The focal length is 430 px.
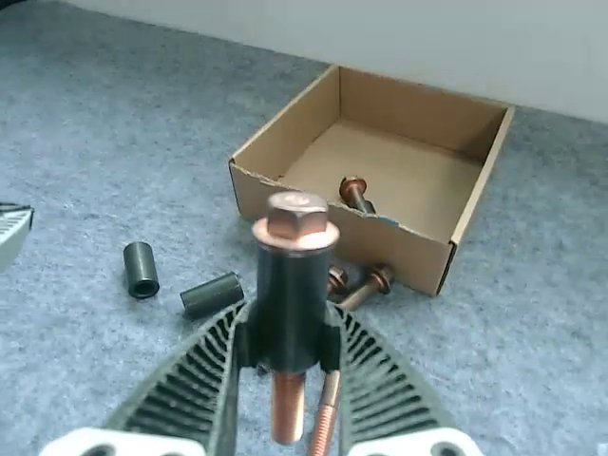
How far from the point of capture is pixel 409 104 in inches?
13.98

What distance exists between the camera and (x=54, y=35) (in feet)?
1.809

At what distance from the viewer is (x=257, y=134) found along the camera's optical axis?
0.970ft

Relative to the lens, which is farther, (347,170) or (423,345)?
(347,170)

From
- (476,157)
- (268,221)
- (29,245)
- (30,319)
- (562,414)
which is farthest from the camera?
(476,157)

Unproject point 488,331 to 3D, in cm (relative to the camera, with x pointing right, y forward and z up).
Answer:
(10.1, 25.0, -6.0)

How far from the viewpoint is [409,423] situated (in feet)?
0.263

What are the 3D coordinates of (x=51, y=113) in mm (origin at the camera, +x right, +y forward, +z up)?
(-256, 419, 112)

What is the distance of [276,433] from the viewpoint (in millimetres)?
125

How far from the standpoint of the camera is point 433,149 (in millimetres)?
366

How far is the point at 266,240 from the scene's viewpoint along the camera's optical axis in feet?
0.324

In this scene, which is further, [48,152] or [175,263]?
[48,152]

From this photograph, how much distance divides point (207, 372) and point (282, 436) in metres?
0.045

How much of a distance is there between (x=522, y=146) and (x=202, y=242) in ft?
0.918

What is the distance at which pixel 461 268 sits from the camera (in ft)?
0.924

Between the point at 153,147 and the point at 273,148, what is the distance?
0.126 meters

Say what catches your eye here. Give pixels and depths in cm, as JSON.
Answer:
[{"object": "black sleeve", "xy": [288, 298], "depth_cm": 10.3}, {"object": "copper bolt", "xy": [295, 224], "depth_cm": 9.6}, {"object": "box", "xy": [399, 251], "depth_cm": 25.2}]

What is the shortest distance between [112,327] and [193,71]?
1.053ft
